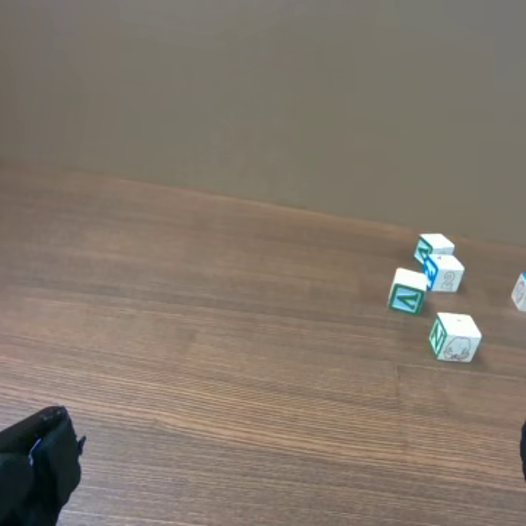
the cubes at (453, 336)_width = 4 centimeters
